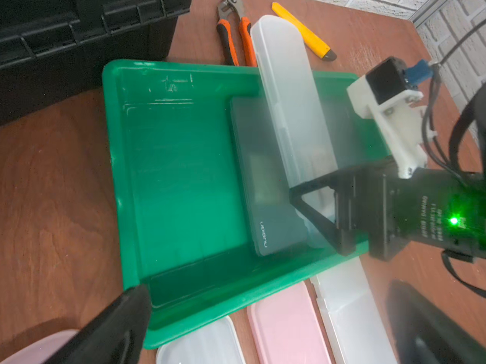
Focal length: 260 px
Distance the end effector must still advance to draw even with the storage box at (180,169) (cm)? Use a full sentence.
Ignoring sideways offset, the storage box at (180,169) is ahead of the fingertips along the approach axis by 19.8 centimetres.
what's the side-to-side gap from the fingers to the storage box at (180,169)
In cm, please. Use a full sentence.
The left/right gap between the gripper fingers and the storage box at (180,169) measures 10.7 centimetres left.
